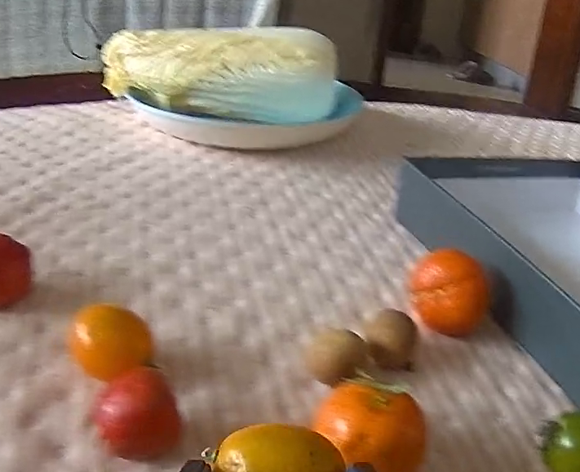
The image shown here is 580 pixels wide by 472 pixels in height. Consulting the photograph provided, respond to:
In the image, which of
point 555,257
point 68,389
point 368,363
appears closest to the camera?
point 68,389

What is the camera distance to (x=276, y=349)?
0.878 ft

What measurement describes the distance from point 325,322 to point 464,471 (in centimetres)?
10.2

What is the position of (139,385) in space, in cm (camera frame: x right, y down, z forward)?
(-5.2, 5.0, 19.9)

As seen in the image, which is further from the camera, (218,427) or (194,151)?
(194,151)

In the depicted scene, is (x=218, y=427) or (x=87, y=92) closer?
(x=218, y=427)

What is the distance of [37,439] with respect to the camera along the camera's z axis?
0.667ft

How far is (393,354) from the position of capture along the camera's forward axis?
255 mm

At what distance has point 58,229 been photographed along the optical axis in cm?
34.4

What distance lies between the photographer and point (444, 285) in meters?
0.28

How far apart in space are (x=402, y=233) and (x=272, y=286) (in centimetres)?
11.1

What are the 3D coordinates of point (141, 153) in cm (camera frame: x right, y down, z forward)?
(-11.3, -6.5, 45.6)

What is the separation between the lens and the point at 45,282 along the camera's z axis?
0.966 ft

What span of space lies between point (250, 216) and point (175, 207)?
4.8 cm

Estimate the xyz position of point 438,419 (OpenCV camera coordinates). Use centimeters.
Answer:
(6.2, 7.4, 23.7)

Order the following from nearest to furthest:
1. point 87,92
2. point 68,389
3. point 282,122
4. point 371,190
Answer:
point 68,389 < point 371,190 < point 282,122 < point 87,92

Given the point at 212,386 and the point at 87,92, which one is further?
the point at 87,92

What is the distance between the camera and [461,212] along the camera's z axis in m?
0.33

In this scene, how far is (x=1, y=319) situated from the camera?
0.865 ft

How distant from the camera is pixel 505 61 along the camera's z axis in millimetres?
3217

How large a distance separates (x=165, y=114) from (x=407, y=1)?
3408 millimetres

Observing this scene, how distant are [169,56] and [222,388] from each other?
330 millimetres

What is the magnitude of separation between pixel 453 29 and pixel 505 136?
131.98 inches
